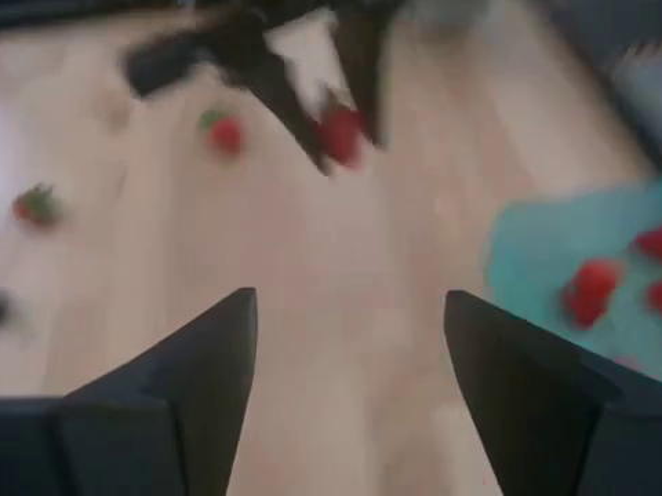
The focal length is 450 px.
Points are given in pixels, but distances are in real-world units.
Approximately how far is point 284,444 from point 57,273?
9.49 inches

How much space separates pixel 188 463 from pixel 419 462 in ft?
0.861

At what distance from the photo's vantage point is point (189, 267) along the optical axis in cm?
37.0

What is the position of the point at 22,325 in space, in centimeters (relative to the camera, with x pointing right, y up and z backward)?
(-24.8, -6.3, -34.5)

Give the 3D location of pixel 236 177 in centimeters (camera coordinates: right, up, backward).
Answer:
(-9.0, 6.7, -42.0)

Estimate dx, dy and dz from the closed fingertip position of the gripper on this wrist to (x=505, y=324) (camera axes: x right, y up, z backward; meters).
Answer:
(0.029, 0.003, 0.022)

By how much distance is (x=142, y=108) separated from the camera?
475mm

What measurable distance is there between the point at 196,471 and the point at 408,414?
0.859 feet

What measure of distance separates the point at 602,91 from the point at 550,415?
494 millimetres

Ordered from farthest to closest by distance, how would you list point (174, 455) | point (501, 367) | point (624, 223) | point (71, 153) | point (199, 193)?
point (71, 153)
point (199, 193)
point (624, 223)
point (501, 367)
point (174, 455)

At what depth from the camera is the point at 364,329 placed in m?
0.340

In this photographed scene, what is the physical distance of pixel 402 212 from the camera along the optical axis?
15.57 inches

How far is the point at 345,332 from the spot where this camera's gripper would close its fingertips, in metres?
0.234

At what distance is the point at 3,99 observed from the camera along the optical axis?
492 mm

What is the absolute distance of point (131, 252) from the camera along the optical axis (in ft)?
1.241

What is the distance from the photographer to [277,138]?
44.6 centimetres

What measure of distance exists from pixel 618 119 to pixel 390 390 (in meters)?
0.347

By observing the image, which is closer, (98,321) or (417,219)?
(98,321)

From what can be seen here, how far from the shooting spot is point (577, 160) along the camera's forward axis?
0.421 meters

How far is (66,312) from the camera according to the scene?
350 millimetres

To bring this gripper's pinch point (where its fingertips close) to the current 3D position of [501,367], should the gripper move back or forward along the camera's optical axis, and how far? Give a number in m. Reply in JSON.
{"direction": "back", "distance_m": 0.027}

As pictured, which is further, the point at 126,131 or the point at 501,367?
the point at 126,131

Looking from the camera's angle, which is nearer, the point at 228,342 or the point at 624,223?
the point at 228,342

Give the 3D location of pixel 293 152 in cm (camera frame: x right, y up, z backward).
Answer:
(-3.7, 9.3, -43.5)

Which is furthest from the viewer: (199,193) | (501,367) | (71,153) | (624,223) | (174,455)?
(71,153)

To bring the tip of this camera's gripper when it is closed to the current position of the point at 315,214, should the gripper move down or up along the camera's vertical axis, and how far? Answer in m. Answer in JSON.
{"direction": "up", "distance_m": 0.048}

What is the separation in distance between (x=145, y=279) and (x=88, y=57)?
336 millimetres
